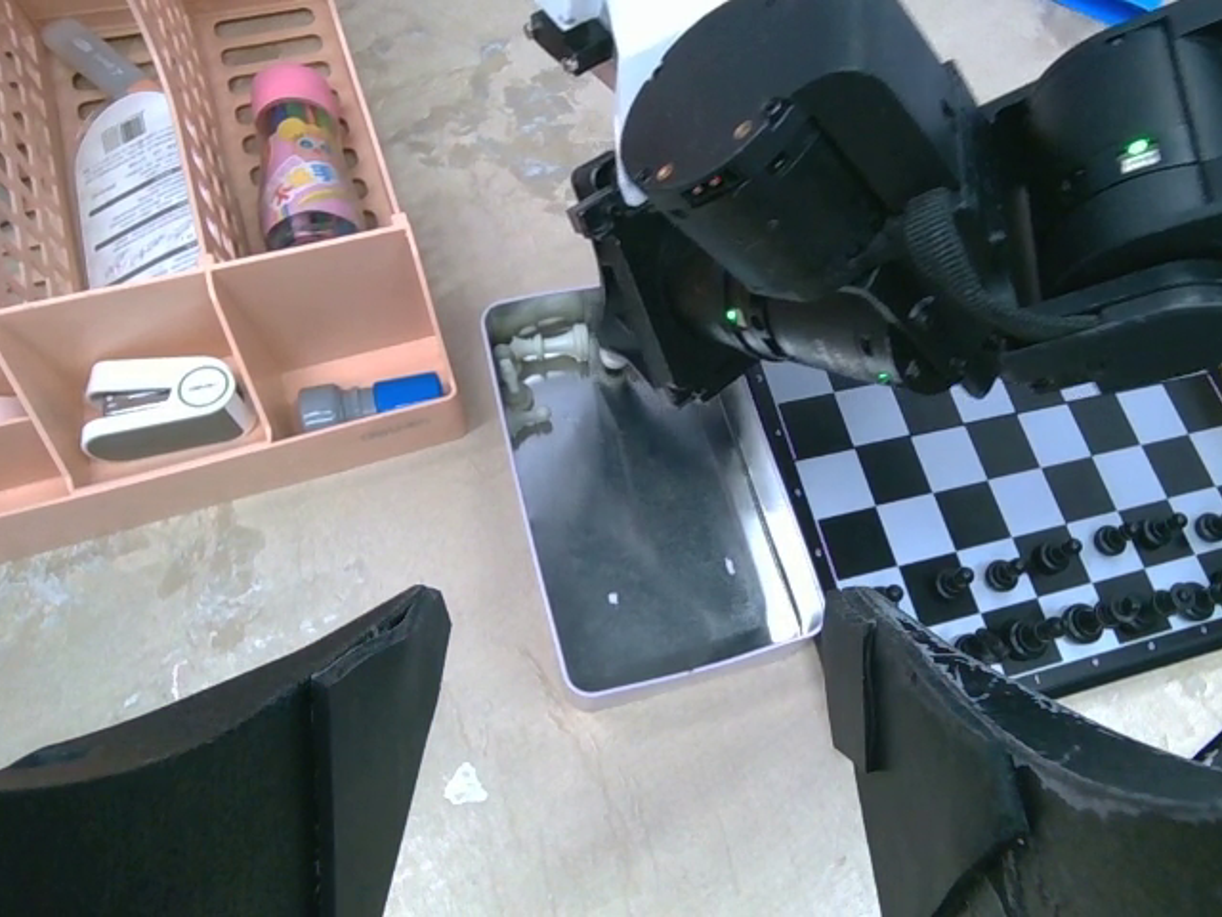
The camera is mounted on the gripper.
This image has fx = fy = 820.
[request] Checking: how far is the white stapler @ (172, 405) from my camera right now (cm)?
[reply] Roughly 34.5 centimetres from the viewpoint.
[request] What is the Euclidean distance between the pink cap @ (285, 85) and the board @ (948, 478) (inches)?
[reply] Roughly 15.9 inches.
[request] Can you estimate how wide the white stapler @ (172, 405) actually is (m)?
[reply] It's about 0.040 metres across.
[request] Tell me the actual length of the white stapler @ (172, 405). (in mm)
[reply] Maybe 59 millimetres.
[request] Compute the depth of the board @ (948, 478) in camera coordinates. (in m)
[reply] About 0.418 metres.
